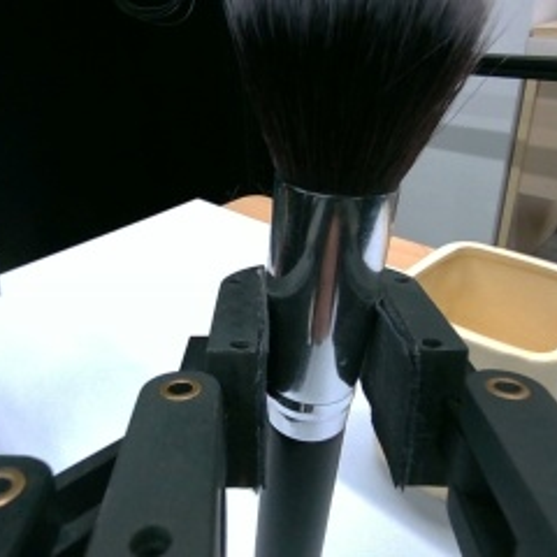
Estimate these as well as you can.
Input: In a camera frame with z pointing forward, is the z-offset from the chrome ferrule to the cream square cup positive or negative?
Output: Positive
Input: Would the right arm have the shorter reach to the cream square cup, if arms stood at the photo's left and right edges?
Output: Yes
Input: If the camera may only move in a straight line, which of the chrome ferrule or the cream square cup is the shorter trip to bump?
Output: The chrome ferrule
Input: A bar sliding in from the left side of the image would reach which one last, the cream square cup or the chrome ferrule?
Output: The cream square cup
